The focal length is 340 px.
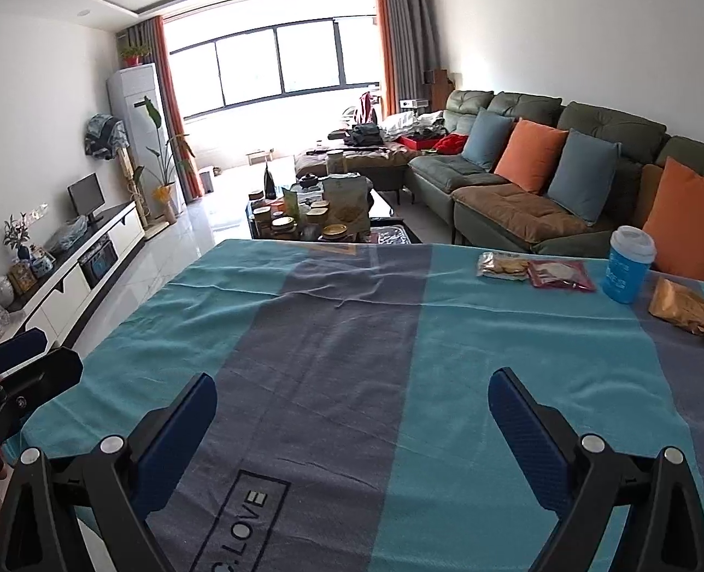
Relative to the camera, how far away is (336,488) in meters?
0.189

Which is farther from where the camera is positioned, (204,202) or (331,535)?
(204,202)

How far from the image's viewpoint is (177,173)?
129.37 inches

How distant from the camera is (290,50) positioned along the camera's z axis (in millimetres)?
3699

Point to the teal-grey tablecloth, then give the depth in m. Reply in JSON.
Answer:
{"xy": [348, 341], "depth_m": 0.308}

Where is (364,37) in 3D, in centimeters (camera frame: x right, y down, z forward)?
(17.4, -344.1, 372.3)

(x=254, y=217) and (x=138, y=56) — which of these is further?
(x=138, y=56)

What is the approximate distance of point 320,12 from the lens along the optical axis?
3.394m

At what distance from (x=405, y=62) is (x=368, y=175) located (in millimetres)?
1918

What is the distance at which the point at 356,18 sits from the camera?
139.51 inches

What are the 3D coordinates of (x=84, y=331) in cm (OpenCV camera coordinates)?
(-167.4, 29.1, 160.1)

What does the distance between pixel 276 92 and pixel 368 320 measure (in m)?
4.657

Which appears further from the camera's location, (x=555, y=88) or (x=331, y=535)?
(x=555, y=88)

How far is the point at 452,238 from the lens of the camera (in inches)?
76.98

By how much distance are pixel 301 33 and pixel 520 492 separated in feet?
16.411

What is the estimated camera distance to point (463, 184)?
174.1cm

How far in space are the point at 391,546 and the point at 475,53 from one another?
11.549 ft

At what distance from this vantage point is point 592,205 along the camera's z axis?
1.176 m
